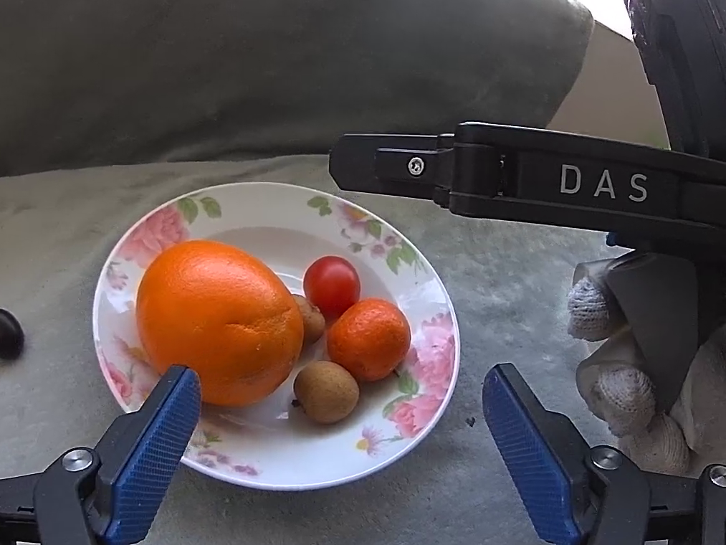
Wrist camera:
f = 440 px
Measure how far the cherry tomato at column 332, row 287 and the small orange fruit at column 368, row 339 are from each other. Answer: 1.6 inches
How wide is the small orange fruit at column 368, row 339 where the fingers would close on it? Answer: 1.4 inches
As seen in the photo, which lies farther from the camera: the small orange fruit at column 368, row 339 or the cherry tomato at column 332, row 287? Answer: the cherry tomato
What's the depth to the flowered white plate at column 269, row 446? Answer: 6.5 inches
